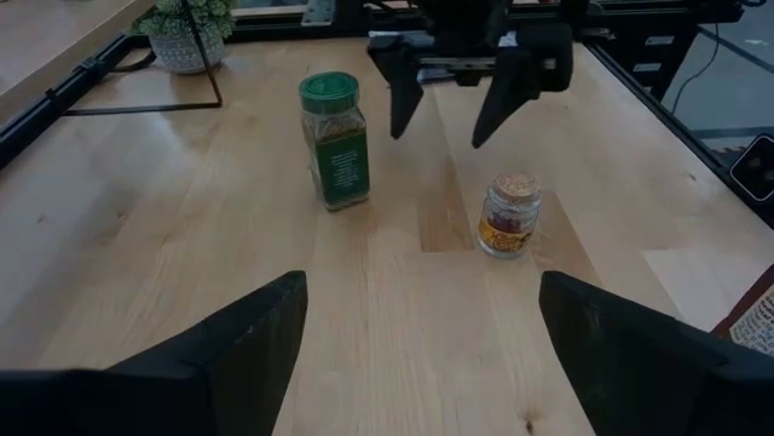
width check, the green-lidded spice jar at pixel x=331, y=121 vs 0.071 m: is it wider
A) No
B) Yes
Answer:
A) No
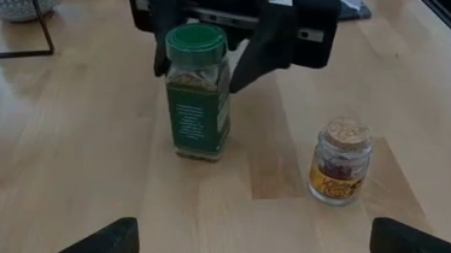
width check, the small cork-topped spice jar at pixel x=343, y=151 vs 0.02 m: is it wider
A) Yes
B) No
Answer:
A) Yes
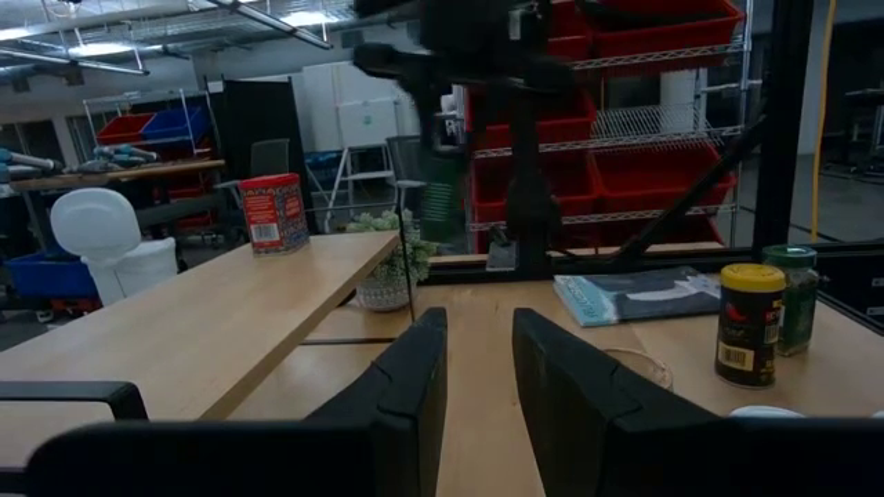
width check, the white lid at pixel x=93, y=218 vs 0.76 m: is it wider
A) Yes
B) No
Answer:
B) No
